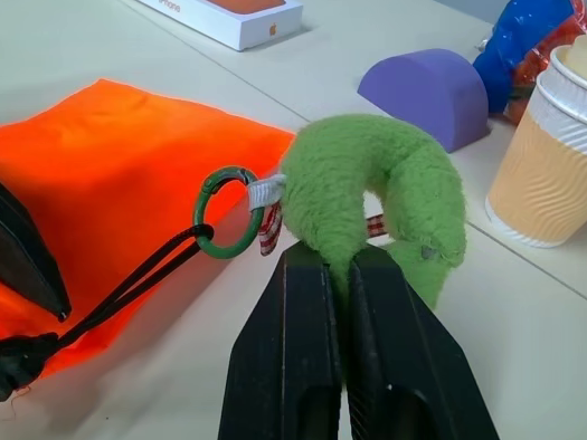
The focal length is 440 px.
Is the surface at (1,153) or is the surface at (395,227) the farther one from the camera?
the surface at (1,153)
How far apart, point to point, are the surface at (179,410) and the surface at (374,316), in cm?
12.6 centimetres
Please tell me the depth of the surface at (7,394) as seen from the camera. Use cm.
13.8 centimetres
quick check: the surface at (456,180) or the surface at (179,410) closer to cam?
the surface at (456,180)
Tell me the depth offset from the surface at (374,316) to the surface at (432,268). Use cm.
3.5 centimetres
